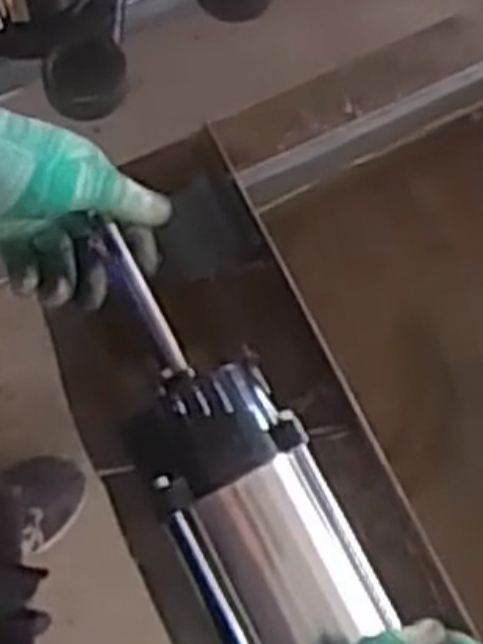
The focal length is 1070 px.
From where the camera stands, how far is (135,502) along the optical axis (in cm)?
66.8

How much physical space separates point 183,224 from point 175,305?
54mm

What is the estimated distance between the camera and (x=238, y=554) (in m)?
0.60

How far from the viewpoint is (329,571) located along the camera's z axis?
615mm

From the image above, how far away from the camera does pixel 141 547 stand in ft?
2.21

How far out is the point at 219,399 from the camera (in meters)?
0.60

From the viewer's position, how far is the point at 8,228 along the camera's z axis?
621mm

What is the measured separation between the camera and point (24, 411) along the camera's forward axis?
4.734 ft

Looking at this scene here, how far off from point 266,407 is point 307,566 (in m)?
0.09

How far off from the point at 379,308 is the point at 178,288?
0.26m

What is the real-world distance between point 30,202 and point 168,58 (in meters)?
1.16

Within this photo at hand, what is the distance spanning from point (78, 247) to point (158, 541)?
0.600 feet

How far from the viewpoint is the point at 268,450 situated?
59.5cm

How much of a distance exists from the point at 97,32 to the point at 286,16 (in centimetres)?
100.3

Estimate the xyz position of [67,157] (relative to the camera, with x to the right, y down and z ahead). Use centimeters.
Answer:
(-9.3, -8.8, 56.5)

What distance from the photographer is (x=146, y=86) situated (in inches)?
67.35

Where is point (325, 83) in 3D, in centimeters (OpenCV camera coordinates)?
(5.8, -16.2, 72.3)

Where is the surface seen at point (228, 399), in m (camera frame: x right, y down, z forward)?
(-0.007, 0.041, 0.600)
